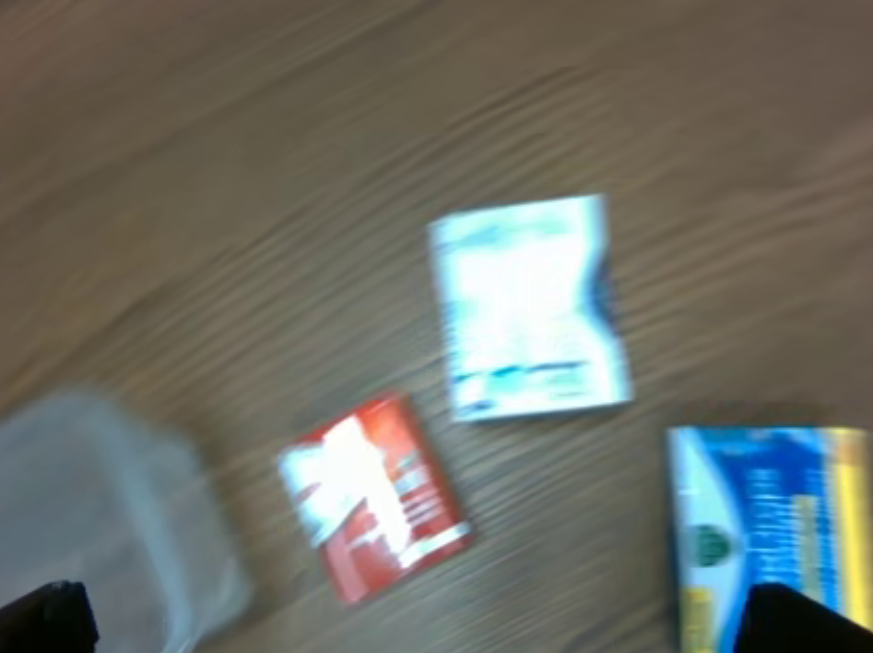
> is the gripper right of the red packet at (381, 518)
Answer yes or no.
Yes
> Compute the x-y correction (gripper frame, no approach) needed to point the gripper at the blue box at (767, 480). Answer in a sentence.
In the end effector's frame, pointing the fingers straight at the blue box at (767, 480) calls for a shift of 16.8 centimeters to the right and 10.5 centimeters down.
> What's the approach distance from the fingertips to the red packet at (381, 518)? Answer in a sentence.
Looking down the gripper's axis, the fingertips are behind the red packet at (381, 518) by 20.7 centimeters.
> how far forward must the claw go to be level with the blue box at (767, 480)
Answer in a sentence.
The forward distance from the fingertips along the tool axis to the blue box at (767, 480) is 19.5 centimeters.
